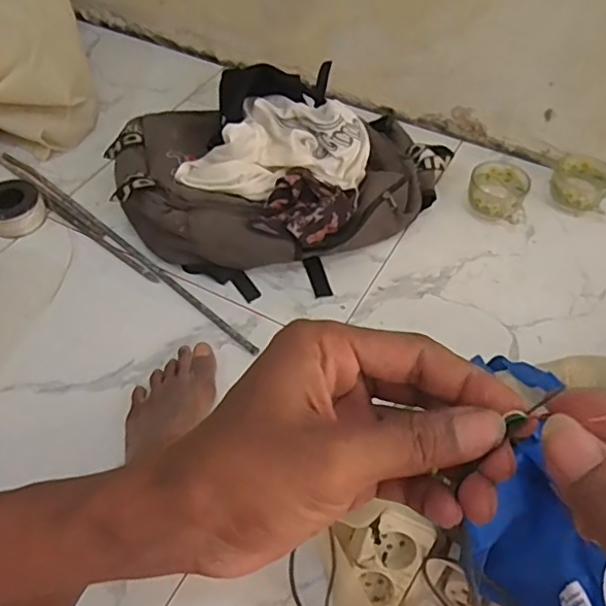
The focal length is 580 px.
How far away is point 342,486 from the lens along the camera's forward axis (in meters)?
0.190

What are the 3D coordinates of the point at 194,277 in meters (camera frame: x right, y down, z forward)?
(-0.154, -0.036, 0.822)

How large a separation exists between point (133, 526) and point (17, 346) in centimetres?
64.0

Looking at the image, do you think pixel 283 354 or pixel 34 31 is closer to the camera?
pixel 283 354

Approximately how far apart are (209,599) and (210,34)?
99.0cm

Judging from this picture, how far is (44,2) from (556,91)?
2.610ft

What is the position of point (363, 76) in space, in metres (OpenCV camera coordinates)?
(0.104, -0.391, 1.002)

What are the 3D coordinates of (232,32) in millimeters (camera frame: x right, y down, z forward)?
(-134, -513, 1098)

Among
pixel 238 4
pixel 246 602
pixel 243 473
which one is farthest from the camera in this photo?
pixel 238 4

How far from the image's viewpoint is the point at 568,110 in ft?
2.890

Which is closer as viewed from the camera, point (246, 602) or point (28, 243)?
point (246, 602)

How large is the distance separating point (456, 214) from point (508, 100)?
0.666ft

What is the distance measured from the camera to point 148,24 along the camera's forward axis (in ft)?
3.845

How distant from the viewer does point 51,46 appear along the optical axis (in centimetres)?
92.3

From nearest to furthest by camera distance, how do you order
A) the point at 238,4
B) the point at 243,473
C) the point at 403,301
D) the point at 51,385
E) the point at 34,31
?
the point at 243,473, the point at 51,385, the point at 403,301, the point at 34,31, the point at 238,4

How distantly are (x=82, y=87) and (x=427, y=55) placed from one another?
578mm

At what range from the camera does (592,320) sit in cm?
77.7

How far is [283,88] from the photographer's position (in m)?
1.007

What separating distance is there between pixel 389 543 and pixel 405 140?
631mm

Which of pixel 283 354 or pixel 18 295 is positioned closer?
pixel 283 354

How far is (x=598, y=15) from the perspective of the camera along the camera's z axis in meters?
0.764

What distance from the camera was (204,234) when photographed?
2.471 feet

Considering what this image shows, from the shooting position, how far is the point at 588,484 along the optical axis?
181 mm
